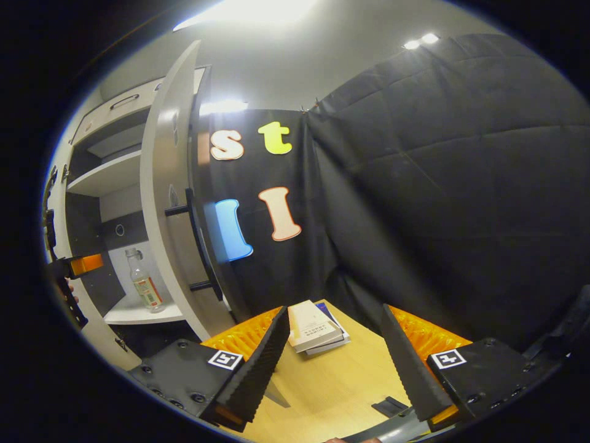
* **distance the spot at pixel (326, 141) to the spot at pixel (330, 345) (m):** 1.116
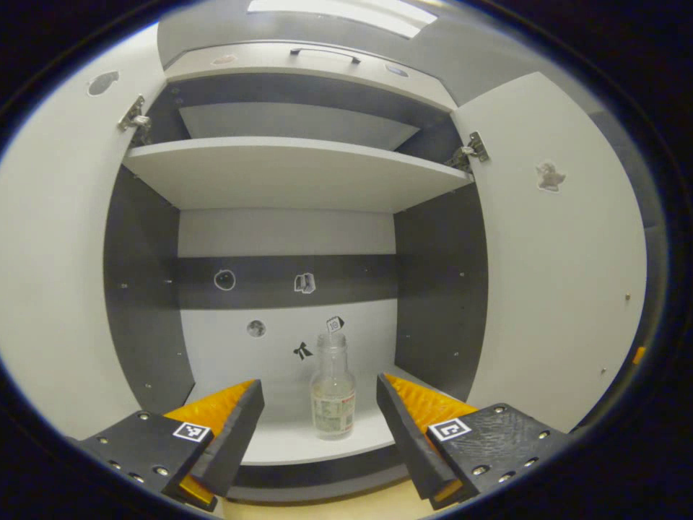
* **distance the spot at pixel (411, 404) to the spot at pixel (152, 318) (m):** 0.381
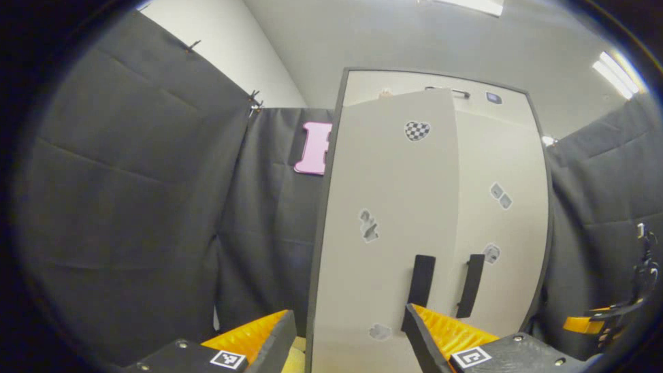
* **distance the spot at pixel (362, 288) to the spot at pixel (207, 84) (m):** 1.261
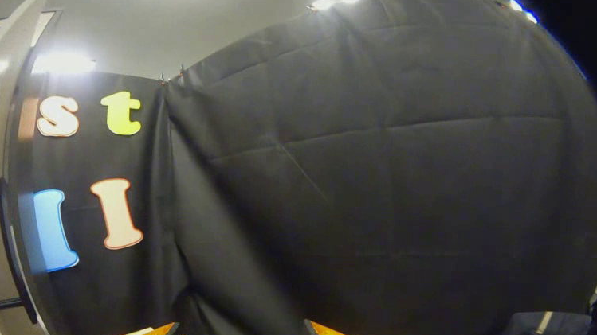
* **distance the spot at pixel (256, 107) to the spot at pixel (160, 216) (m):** 0.644
